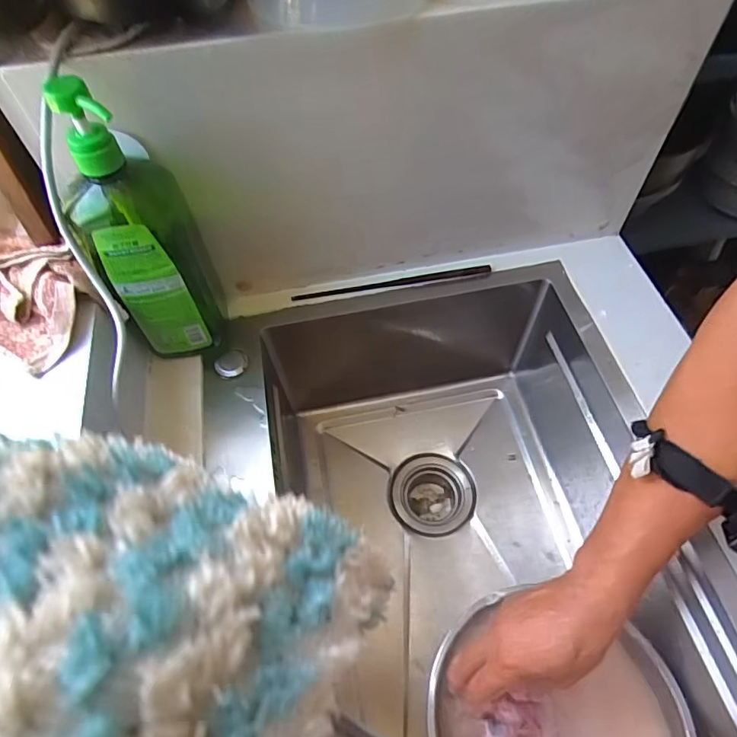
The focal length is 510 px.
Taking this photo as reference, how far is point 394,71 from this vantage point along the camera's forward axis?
1.398ft

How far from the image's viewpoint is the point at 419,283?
2.063ft

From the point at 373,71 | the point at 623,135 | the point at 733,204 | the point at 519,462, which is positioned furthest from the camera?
the point at 733,204

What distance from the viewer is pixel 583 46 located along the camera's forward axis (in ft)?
1.45

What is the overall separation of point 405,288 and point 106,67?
1.213 feet

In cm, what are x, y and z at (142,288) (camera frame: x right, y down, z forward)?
(-20.7, -7.4, 46.3)

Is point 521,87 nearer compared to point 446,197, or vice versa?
point 521,87

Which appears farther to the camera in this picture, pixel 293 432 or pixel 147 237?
pixel 293 432

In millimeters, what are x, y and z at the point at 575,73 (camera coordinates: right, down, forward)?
(189, -269, 461)

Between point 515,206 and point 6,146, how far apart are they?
1.618ft

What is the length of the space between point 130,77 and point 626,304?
1.814ft

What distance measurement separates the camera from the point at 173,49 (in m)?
0.38

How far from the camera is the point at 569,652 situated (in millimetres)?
414

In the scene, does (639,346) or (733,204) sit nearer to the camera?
(639,346)

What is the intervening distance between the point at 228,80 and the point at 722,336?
40.9 cm

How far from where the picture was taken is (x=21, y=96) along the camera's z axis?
0.39 metres

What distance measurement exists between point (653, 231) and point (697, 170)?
144 mm

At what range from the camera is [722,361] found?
0.34 metres

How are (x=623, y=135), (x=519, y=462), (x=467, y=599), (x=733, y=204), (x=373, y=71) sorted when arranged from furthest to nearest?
(x=733, y=204) > (x=519, y=462) > (x=467, y=599) > (x=623, y=135) > (x=373, y=71)

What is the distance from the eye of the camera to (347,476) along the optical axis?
28.00 inches

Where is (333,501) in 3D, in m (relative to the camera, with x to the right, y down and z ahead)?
(-0.048, 0.180, 0.685)

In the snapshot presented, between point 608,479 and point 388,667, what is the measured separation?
13.09 inches

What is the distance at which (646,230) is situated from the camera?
3.784 ft
